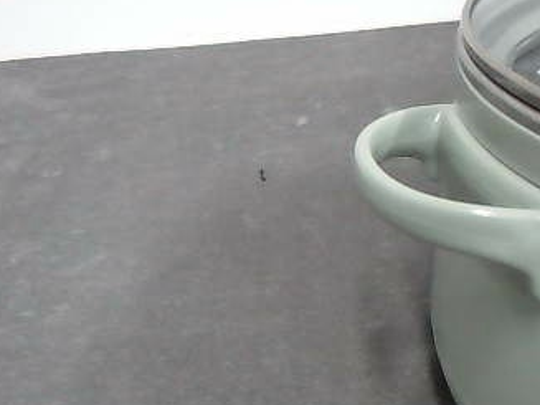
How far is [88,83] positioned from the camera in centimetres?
68.0

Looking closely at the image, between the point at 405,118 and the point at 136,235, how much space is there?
9.44 inches

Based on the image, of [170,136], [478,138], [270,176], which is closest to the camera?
[478,138]

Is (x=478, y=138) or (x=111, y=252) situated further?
(x=111, y=252)

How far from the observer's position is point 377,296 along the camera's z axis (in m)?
0.356

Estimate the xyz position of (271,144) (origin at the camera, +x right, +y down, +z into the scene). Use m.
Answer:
(0.001, -0.040, 0.524)

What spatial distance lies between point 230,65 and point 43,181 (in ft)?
0.801

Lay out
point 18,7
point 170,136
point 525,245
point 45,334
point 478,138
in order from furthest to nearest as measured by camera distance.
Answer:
point 18,7 > point 170,136 > point 45,334 > point 478,138 > point 525,245

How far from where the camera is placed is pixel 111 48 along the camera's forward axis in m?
0.735

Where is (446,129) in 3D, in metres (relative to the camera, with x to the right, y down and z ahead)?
(0.052, -0.021, 0.222)

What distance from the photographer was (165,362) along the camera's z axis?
0.329 m

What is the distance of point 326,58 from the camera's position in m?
0.679

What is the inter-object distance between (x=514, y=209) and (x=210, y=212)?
0.923ft

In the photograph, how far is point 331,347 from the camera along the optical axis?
0.326 metres

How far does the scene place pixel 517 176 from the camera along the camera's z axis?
0.184 meters

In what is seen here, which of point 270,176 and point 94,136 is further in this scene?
point 94,136

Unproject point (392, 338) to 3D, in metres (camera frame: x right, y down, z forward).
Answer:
(0.054, 0.060, 0.328)

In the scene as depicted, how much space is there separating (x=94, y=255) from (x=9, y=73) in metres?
0.378

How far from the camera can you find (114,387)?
0.318 meters

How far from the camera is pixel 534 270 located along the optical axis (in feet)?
0.570

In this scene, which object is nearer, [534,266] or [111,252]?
[534,266]

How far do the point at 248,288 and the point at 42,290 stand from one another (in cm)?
10.8

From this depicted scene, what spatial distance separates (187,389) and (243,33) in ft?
1.575
